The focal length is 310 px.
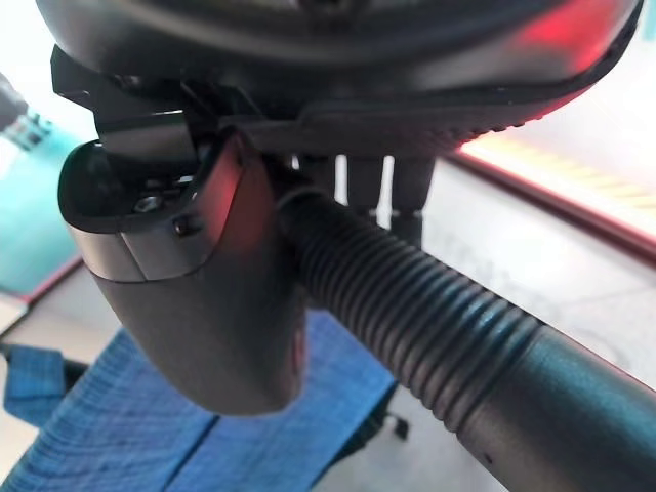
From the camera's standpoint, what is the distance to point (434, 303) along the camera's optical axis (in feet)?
0.201

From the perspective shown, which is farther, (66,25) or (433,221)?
(433,221)

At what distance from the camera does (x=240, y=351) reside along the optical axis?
0.071 metres

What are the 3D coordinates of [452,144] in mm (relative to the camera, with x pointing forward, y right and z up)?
(72, 30, 26)

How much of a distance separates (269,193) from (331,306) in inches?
1.22

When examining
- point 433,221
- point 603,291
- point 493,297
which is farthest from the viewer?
point 433,221

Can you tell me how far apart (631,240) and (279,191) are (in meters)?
0.778

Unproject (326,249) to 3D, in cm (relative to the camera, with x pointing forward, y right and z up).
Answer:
(7.8, 0.0, 0.2)

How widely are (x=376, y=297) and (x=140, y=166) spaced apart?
5.2cm

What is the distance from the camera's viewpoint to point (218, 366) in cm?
7.1

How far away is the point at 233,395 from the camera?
77 mm

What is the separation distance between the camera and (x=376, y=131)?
6.3 cm

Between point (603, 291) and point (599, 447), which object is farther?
point (603, 291)

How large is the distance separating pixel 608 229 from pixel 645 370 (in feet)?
0.923

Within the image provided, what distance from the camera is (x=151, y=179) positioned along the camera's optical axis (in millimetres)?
57

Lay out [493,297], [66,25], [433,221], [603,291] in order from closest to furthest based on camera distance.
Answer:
1. [66,25]
2. [493,297]
3. [603,291]
4. [433,221]

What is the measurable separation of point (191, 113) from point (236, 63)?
1.3cm

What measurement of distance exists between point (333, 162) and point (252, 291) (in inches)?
2.22

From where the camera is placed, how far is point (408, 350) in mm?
61

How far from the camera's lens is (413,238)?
12.8 centimetres

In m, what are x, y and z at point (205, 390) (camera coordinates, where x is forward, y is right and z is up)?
(0.074, -0.029, -0.032)

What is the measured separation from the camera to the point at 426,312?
0.061 m

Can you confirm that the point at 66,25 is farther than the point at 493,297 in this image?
No
